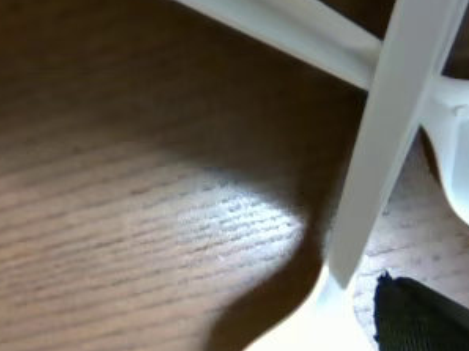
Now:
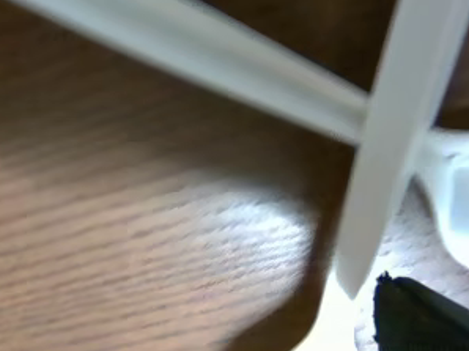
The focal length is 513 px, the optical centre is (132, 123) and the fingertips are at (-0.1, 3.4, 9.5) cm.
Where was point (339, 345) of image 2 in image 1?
[336, 311]
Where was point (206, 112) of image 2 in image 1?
[212, 56]
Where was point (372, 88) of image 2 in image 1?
[385, 34]
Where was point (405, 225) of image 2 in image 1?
[407, 184]
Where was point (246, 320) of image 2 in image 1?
[242, 286]
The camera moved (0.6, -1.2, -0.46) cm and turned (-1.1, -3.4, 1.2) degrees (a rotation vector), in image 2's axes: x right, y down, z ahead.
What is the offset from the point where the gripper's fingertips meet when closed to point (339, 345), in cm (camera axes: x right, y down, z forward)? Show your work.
In image 1: (336, 311)
Lens distortion: small
With the camera's turn undone = (336, 311) rotated by (1.1, 3.4, -1.2) degrees = (375, 300)
Disparity in y = 300 − 345 = -45 px
Pixels from centre = 300 − 123 = 177 px
Depth = (focal length × move down − pixels from centre × move ahead) / disparity = (513 × (-1.2) − 177 × (-0.46)) / (-45) = (-615.6 − (-81.42)) / (-45) = -534.18 / (-45) = 11.9 cm
Right of the camera = (x − centre x) × depth / focal length = (339 − 132) × 11.9 / 513 = 4.8 cm
Down from the camera = (y − centre y) × depth / focal length = (345 − 123) × 11.9 / 513 = 5.1 cm
Offset = (right, down, depth) − fingertips = (4.8, 5.1, 11.9) − (-0.1, 3.4, 9.5) = (4.9, 1.7, 2.4) cm
Would the fingertips close on that exact spot? no
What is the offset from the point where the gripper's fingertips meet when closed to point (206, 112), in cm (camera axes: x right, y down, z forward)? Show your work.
In image 1: (212, 56)
Lens distortion: small
With the camera's turn undone = (212, 56) rotated by (1.1, 3.4, -1.2) degrees = (242, 43)
Disparity in y = 43 − 112 = -69 px
Pixels from centre = 43 − 123 = -80 px
Depth = (focal length × move down − pixels from centre × move ahead) / disparity = (513 × (-1.2) − (-80) × (-0.46)) / (-69) = (-615.6 − 36.8) / (-69) = -652.4 / (-69) = 9.5 cm
Right of the camera = (x − centre x) × depth / focal length = (206 − 132) × 9.5 / 513 = 1.4 cm
Down from the camera = (y − centre y) × depth / focal length = (112 − 123) × 9.5 / 513 = -0.2 cm
Offset = (right, down, depth) − fingertips = (1.4, -0.2, 9.5) − (-0.1, 3.4, 9.5) = (1.5, -3.6, 0.0) cm
Would the fingertips close on that exact spot? no
